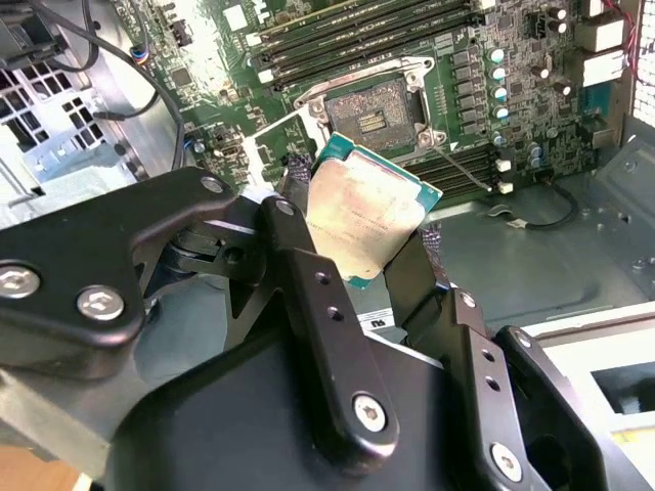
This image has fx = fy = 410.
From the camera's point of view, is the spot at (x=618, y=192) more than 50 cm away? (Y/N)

N

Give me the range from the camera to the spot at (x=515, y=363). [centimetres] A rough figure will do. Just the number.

11

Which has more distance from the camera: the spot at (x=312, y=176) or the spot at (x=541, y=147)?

spot at (x=541, y=147)

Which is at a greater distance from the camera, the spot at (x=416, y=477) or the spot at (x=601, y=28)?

spot at (x=601, y=28)

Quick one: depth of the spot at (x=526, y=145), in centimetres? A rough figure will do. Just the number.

31

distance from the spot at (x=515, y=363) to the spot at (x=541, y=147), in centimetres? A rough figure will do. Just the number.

26

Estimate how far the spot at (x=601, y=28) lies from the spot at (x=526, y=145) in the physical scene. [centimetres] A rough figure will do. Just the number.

9

